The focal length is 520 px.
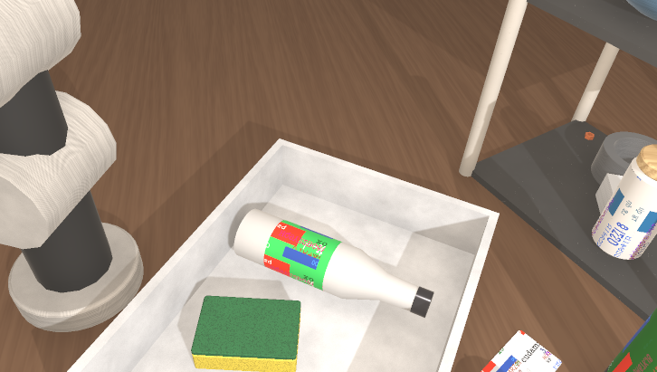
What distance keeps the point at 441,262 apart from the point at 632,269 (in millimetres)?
242

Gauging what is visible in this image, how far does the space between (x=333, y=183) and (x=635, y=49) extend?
14.80 inches

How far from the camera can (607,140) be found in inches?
30.41

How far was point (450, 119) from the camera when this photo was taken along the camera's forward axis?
0.89 meters

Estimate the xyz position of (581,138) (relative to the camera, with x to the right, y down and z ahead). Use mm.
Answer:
(417, -78, 854)

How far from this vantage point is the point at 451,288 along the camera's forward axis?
2.058 feet

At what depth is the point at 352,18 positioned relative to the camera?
1.16m

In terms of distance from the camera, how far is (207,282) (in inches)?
24.21

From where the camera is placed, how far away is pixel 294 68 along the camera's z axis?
989 millimetres

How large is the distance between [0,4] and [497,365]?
1.811 ft

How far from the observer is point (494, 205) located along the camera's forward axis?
29.23 inches

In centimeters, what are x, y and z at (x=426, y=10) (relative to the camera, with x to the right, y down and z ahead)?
(22.9, -41.0, 121.5)

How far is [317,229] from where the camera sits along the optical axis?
686 millimetres

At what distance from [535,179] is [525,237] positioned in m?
0.12

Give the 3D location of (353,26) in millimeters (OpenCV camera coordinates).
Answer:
(54, -345, 1131)

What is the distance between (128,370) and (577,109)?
2.583 ft

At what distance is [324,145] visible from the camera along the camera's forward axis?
32.36 inches
